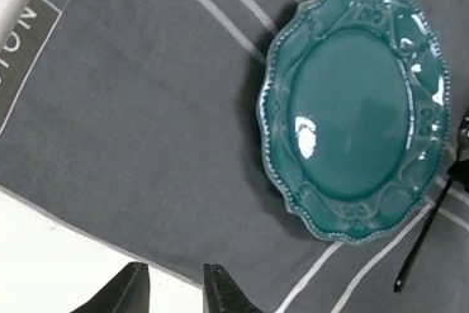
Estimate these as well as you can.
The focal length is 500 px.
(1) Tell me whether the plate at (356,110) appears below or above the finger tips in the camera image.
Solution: above
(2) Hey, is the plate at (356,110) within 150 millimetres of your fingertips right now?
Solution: no
